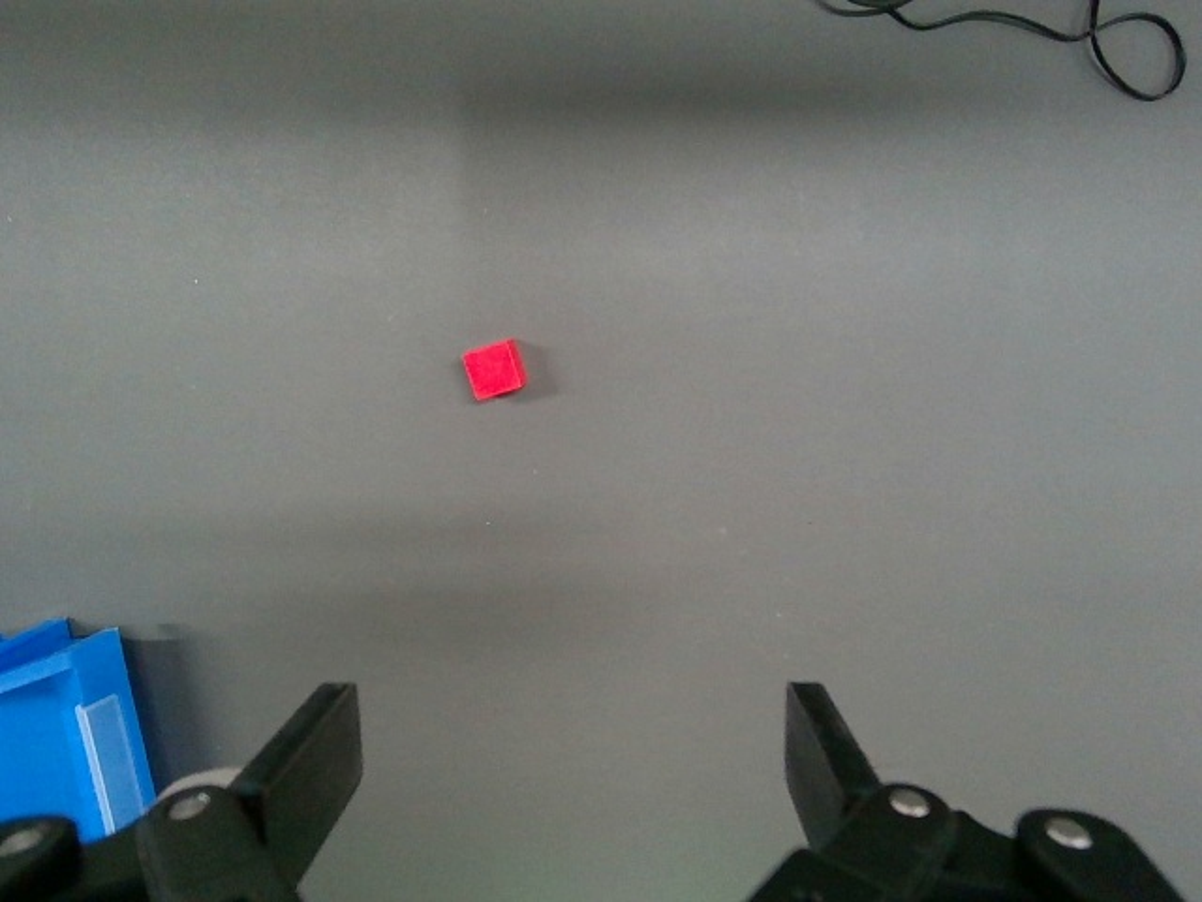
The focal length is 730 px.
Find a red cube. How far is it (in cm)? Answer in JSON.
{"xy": [494, 367], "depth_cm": 55.4}
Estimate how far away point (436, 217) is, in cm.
55.2
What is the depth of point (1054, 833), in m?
0.095
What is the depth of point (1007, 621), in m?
0.597
